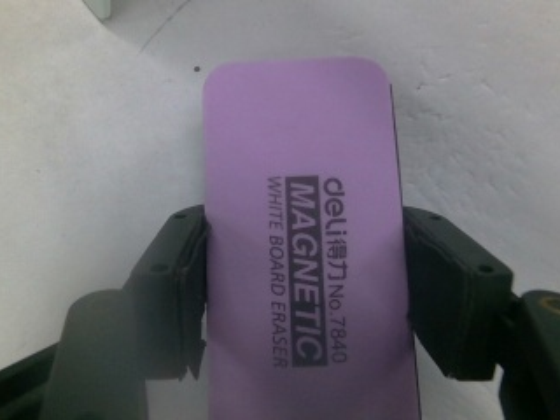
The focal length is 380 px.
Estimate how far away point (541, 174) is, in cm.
12.7
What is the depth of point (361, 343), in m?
0.078
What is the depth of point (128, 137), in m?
0.127
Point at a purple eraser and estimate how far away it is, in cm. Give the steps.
Position in the image: (312, 342)
Edges: (209, 242), (403, 238)
Span in pixels = √((403 - 209)² + (242 - 238)²) = 194 px
Real span ≈ 4.2 cm
Depth = focal length · real span / span in pixels = 380 · 4.2 / 194 = 8.2 cm
